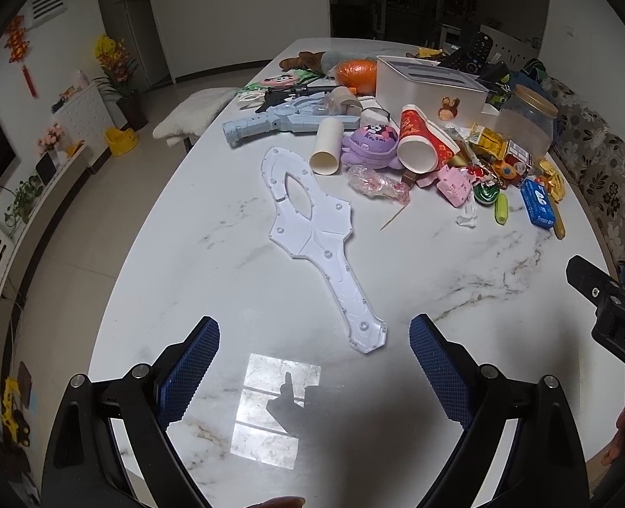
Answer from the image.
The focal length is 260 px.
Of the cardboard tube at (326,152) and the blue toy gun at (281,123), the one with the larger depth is the blue toy gun.
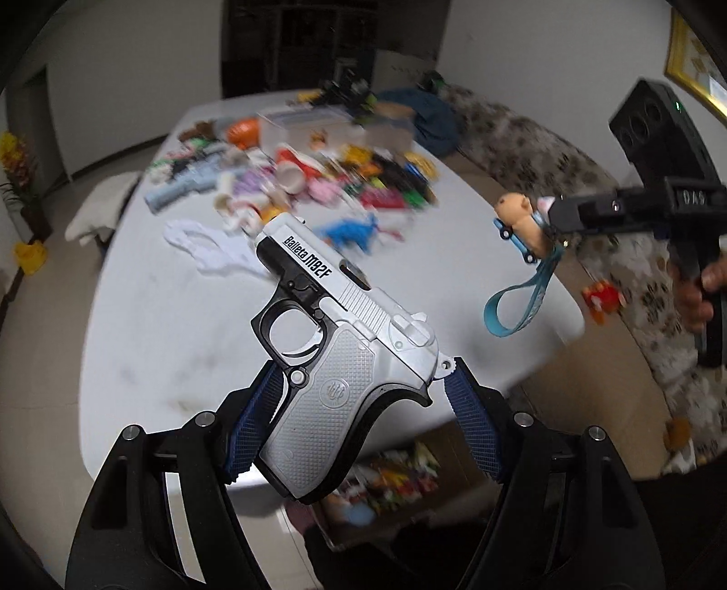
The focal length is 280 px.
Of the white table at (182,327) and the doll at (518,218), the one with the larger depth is the white table.
